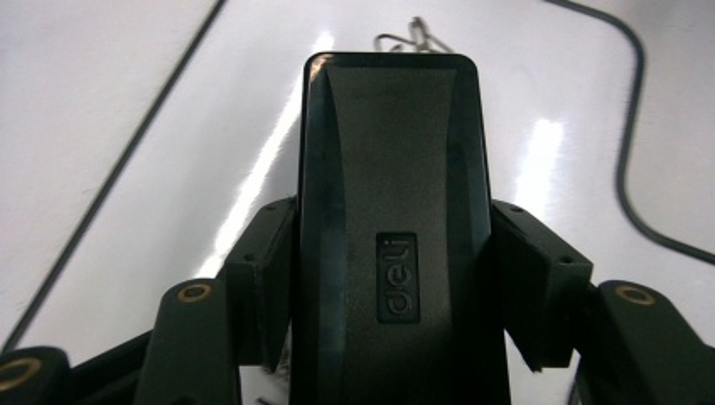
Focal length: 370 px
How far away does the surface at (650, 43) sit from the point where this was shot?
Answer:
It's 14.6 cm away.
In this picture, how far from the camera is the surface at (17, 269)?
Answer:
About 11.9 cm.
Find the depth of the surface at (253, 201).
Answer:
Roughly 12.3 cm.
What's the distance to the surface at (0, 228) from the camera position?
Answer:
12.2 cm.
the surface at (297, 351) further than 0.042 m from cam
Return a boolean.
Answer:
true
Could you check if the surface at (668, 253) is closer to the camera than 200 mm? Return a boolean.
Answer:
true
